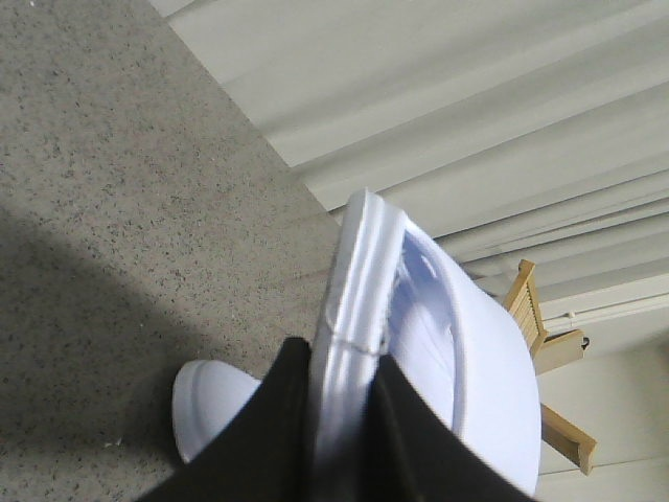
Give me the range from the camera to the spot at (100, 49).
Around 379mm.
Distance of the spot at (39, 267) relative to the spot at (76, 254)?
~28mm
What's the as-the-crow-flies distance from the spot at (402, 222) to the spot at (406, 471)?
It's about 58mm.
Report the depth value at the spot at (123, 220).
The depth is 351mm.
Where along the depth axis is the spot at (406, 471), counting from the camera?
That's 68mm.
